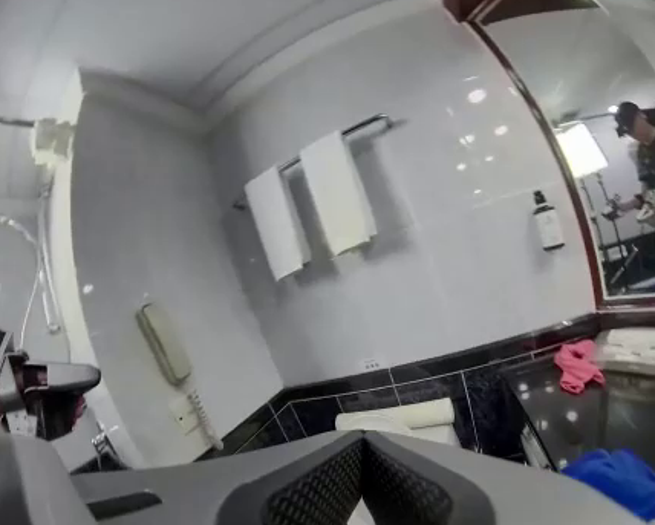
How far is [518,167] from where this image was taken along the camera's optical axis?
0.531 m

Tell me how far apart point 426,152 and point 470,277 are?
1.295 ft

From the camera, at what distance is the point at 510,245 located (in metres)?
0.538

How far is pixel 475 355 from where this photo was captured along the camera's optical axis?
1.852ft

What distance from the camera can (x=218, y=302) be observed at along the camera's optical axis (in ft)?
2.586

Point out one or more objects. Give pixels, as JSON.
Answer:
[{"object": "blue cloth", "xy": [620, 481]}]

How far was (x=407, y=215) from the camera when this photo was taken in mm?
664

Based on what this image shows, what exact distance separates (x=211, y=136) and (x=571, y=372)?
5.063 ft

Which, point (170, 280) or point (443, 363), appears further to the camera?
point (170, 280)

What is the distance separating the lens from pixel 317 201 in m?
0.695

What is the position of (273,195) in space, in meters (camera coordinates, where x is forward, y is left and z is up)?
(0.756, 0.174, 0.217)

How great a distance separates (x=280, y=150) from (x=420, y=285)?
0.680m

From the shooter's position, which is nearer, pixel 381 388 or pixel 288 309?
pixel 381 388

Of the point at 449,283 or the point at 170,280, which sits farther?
the point at 170,280

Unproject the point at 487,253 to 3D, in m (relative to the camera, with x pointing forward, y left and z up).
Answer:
(0.565, -0.444, 0.044)

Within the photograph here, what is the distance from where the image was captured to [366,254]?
0.714 metres

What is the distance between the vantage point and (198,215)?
2.821 feet

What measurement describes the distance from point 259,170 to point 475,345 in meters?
0.964
